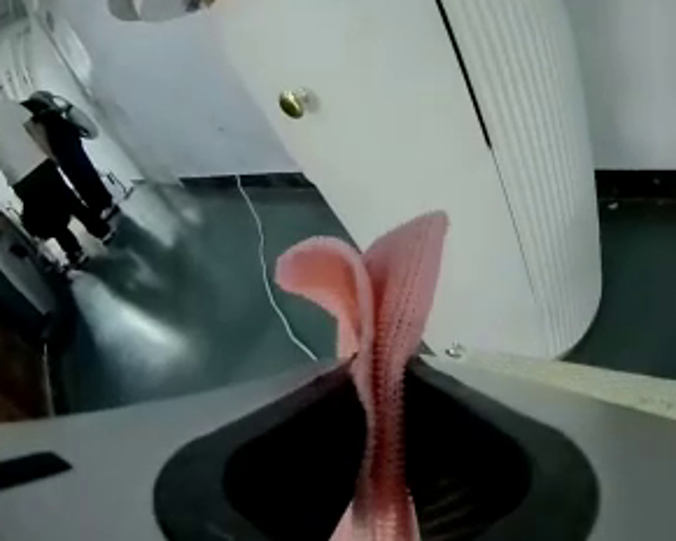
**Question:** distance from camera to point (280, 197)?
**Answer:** approx. 155 cm

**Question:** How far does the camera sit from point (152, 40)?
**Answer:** approx. 133 cm

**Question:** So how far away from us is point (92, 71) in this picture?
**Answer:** approx. 219 cm

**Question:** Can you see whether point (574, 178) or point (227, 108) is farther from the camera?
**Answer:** point (227, 108)

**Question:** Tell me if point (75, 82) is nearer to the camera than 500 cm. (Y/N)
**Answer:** Y

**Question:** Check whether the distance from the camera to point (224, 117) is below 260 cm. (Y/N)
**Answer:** Y

